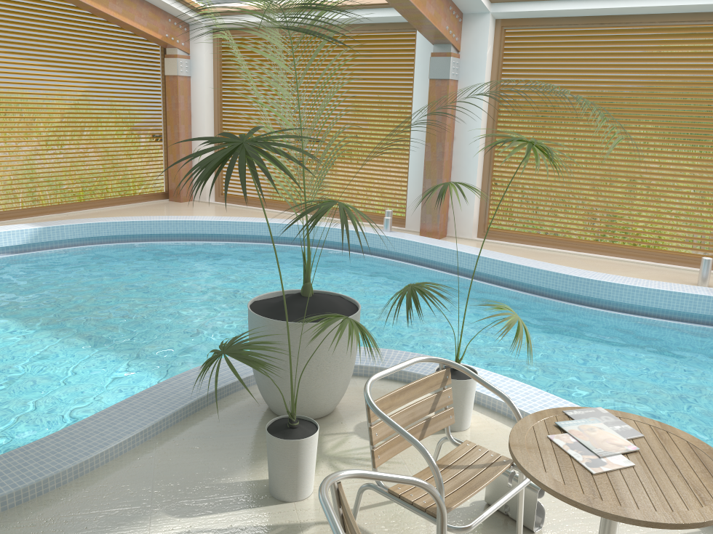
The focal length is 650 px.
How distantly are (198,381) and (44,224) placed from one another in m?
5.86

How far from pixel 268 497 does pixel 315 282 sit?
474cm

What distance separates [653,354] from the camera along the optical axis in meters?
5.75

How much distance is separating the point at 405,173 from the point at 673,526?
8.59 metres

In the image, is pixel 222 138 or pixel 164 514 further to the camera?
pixel 164 514

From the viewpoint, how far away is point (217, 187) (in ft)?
38.5

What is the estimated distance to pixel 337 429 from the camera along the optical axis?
3.66 meters

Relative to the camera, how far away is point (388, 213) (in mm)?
9465

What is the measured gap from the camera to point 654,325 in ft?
21.6

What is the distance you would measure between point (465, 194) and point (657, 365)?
4.20 m

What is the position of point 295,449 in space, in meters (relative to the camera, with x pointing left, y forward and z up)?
(0.27, 2.90, -0.82)

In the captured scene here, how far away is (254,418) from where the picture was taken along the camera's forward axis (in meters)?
3.75

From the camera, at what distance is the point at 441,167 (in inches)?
351

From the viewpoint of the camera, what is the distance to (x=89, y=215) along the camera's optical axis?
994 cm

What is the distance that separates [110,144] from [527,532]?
15.2 metres

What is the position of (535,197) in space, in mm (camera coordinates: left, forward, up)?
(-4493, 16171, 1750)

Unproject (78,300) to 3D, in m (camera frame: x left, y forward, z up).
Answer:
(2.85, 6.62, -0.34)

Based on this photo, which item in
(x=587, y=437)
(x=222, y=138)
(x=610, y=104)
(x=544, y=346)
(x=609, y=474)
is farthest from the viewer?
(x=610, y=104)

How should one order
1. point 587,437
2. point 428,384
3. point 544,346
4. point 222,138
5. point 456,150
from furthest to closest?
1. point 456,150
2. point 544,346
3. point 428,384
4. point 222,138
5. point 587,437

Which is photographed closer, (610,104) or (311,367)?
(311,367)

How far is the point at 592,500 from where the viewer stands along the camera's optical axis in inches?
72.3

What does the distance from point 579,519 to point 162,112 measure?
10684 mm
